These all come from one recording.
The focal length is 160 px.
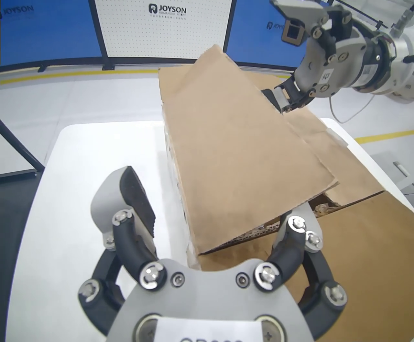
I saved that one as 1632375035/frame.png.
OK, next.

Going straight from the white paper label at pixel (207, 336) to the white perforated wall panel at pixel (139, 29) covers 2.40 meters.
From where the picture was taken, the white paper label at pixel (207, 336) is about 0.04 meters away.
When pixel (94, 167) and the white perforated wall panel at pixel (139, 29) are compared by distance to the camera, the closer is pixel (94, 167).
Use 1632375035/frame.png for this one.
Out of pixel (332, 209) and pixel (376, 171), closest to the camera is pixel (332, 209).
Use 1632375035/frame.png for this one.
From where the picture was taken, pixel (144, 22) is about 1.58 meters away.
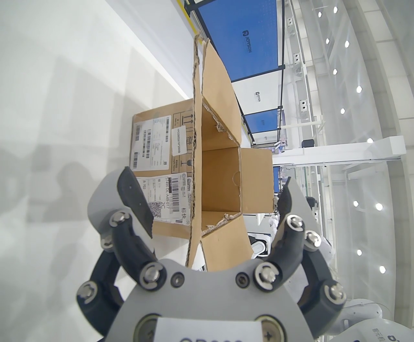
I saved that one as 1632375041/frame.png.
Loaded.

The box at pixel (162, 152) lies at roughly 0.27 meters from the camera.
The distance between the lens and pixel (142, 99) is 0.34 meters.
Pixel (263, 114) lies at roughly 4.01 meters from the camera.
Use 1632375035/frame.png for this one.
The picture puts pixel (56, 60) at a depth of 1.54 meters.
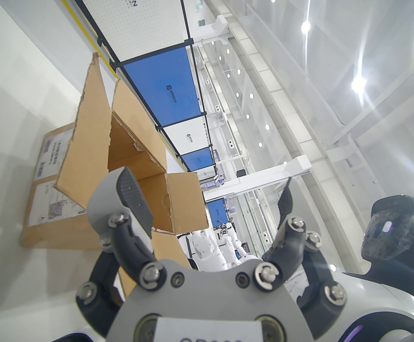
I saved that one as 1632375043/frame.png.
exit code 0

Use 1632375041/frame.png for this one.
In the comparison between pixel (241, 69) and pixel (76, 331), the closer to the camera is pixel (76, 331).
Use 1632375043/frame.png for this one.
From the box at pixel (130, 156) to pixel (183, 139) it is 3.60 meters.
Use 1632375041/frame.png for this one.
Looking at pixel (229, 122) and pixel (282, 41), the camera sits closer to pixel (229, 122).
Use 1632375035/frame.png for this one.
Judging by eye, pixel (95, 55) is 1.64 meters from the camera.
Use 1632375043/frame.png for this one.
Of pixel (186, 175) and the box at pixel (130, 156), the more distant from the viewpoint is pixel (186, 175).
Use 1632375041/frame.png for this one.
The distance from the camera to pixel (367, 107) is 3.88 meters.
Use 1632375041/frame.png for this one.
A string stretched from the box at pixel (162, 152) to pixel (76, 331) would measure 0.30 meters.
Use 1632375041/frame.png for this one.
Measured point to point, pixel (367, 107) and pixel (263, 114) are 2.90 meters apart.
